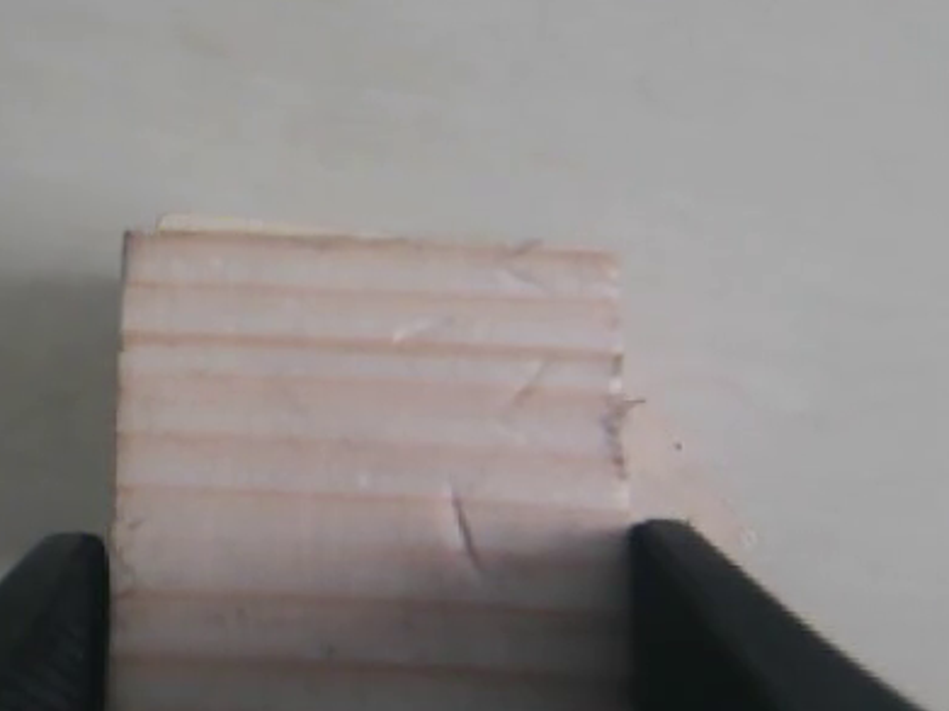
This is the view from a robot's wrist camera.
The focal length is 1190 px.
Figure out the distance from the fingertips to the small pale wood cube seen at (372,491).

1.9 cm

